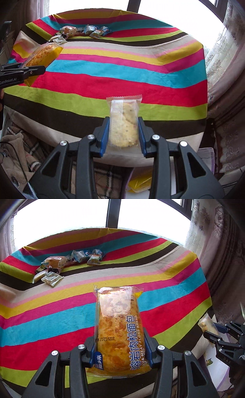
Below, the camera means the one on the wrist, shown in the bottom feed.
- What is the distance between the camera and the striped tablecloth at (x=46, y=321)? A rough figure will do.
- 17 cm
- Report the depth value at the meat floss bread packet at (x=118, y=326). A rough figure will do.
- 9 cm
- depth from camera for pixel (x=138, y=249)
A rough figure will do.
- 44 cm
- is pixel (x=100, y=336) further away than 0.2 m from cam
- No
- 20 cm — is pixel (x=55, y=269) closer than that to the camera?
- No
